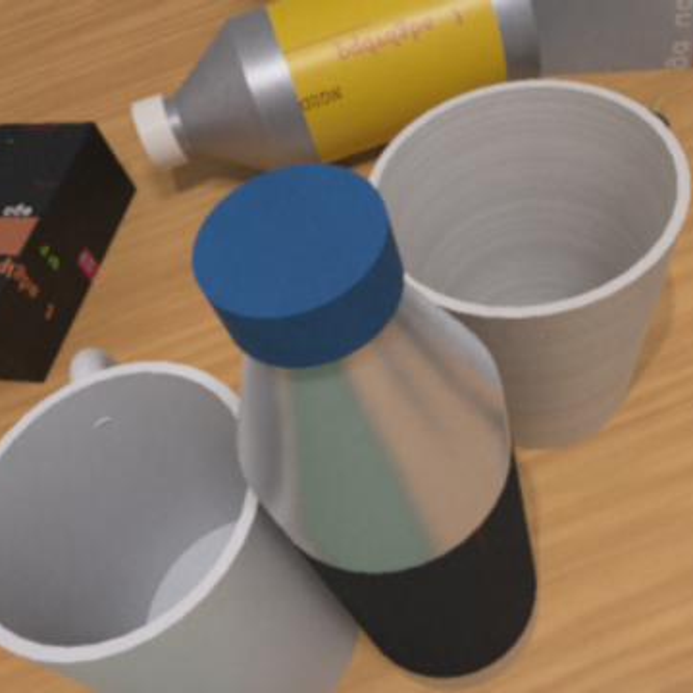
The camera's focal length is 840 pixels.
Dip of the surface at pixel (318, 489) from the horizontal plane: 68°
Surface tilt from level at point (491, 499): 90°
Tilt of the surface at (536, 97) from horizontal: 80°
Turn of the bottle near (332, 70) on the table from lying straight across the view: 14°
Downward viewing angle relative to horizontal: 52°
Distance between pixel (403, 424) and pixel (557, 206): 6.2 inches
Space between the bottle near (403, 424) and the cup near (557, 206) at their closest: 0.6 inches
